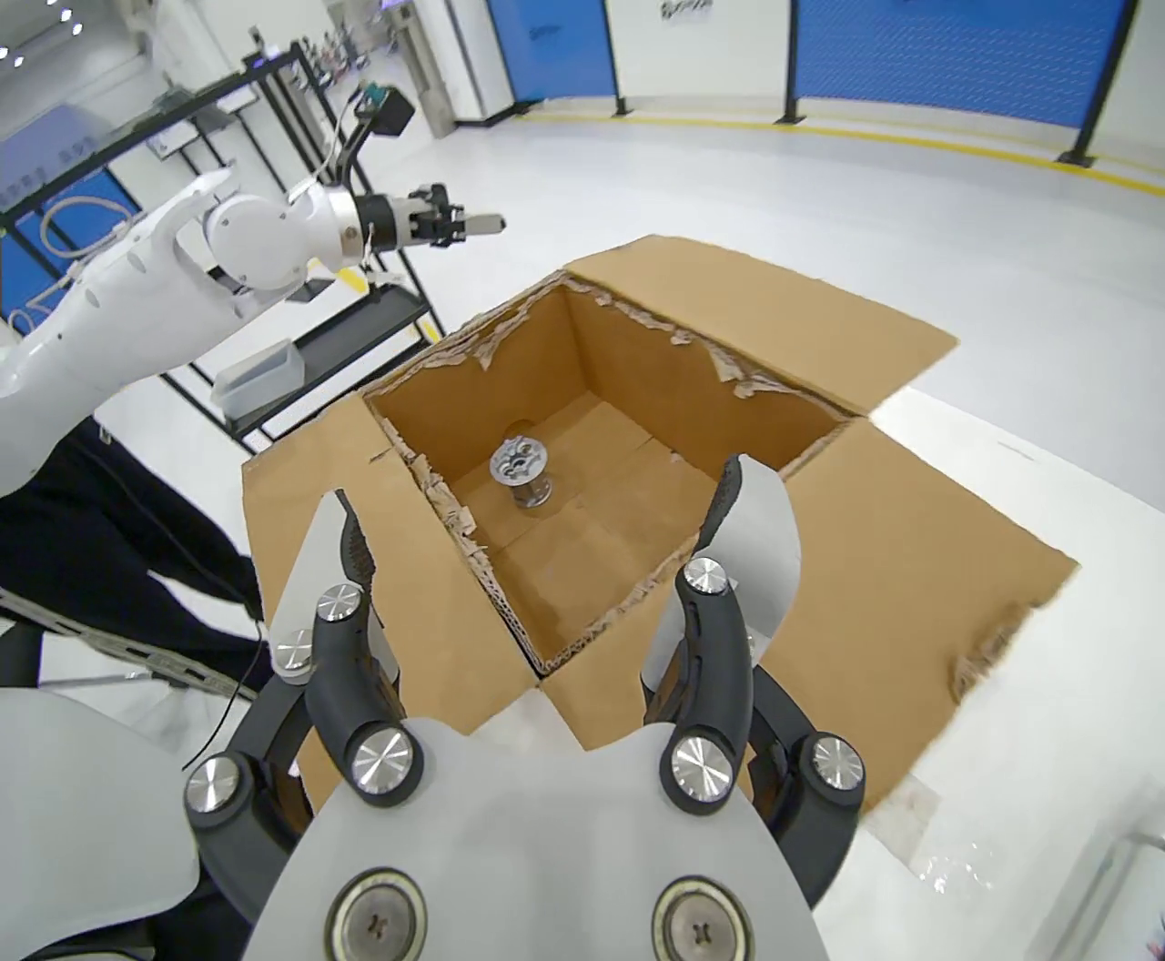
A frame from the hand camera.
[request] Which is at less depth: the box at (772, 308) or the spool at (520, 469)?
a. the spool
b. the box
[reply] b
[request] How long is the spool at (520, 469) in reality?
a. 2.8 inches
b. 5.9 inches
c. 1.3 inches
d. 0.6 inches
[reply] a
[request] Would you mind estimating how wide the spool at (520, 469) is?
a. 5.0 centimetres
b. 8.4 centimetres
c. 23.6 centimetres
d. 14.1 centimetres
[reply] a
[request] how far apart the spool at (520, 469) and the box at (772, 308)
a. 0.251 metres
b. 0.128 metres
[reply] a
